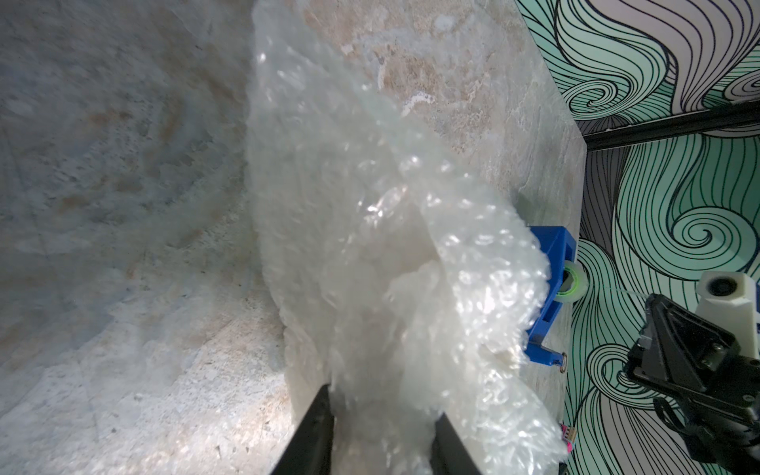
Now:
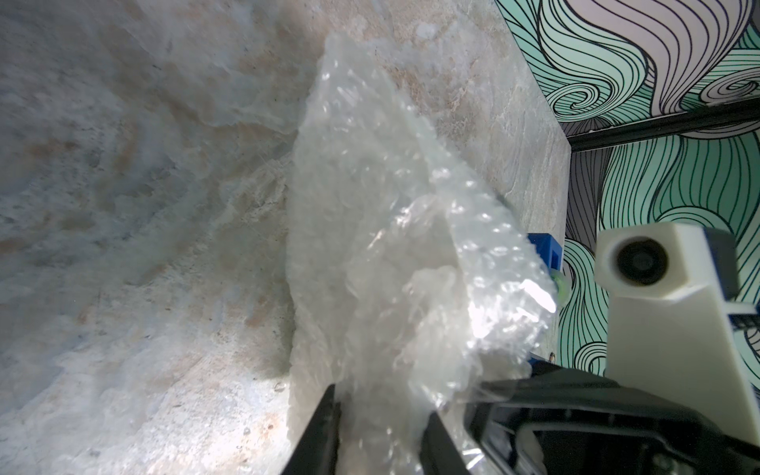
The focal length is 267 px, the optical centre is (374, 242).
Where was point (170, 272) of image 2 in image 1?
[205, 238]
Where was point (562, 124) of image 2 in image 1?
[578, 122]
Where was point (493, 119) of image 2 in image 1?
[508, 113]
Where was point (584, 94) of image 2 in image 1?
[602, 91]
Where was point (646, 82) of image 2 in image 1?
[667, 79]
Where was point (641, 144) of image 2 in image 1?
[661, 142]
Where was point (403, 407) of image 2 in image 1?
moved
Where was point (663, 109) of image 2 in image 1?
[684, 107]
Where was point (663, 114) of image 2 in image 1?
[684, 112]
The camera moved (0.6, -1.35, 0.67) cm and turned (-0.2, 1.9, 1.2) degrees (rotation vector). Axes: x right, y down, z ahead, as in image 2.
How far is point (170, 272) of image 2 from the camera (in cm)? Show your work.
Match in image 1: (205, 238)
Lens distortion: small
Corrected for the turn = (205, 238) rotated by (0.2, -1.9, -1.2) degrees = (192, 241)
Disparity in y = 241 - 272 = -31 px
Pixels from centre = 241 - 242 = -1 px
Depth = (focal length * move down - pixels from centre * move ahead) / disparity = (267 * (-1.35) - (-1) * 0.67) / (-31) = (-360.45 - (-0.67)) / (-31) = -359.78 / (-31) = 11.6 cm
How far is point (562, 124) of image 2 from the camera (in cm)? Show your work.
Match in image 1: (578, 122)
Lens distortion: small
Corrected for the turn = (578, 122) rotated by (0.2, -1.9, -1.2) degrees = (562, 120)
Disparity in y = 120 - 124 = -4 px, too small to triangulate
Estimated depth ~ 64.2 cm
